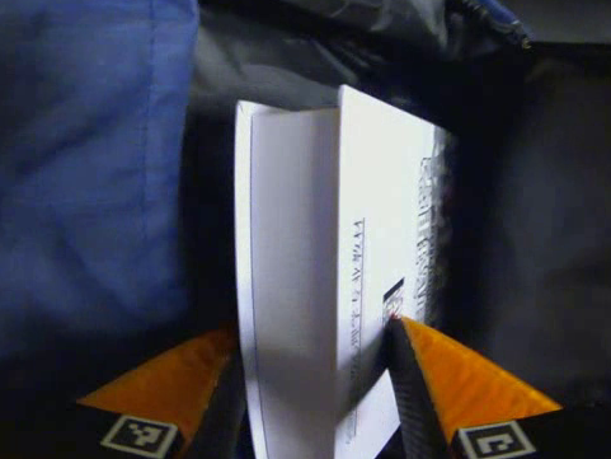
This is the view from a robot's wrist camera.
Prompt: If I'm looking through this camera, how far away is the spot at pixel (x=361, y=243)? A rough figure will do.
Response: 11 cm

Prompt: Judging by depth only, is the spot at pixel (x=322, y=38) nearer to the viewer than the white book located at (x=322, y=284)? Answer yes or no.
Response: No

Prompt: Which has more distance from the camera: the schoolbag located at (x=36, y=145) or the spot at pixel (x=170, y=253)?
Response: The spot at pixel (x=170, y=253)

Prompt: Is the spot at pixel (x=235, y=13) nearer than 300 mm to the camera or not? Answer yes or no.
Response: Yes

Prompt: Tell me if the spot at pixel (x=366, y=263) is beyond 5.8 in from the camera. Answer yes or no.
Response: No

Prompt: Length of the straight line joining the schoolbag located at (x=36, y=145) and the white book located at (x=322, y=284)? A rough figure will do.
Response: 9 cm

